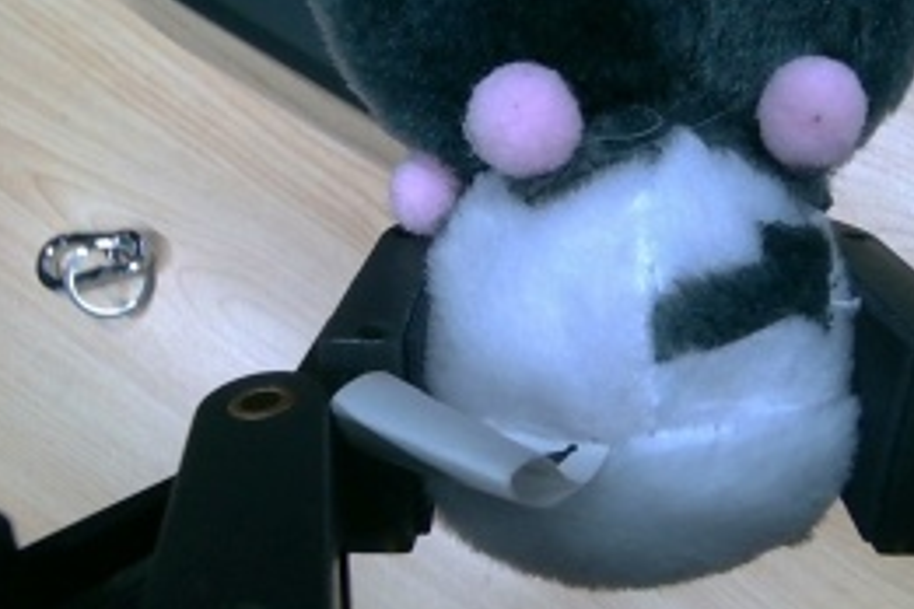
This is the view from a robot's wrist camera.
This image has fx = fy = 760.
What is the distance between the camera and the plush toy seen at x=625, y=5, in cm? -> 7.3 centimeters
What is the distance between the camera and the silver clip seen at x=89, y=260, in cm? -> 30.3 centimeters
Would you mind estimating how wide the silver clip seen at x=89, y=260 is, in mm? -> 44 millimeters
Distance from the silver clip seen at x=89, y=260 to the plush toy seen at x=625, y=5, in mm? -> 302 millimeters
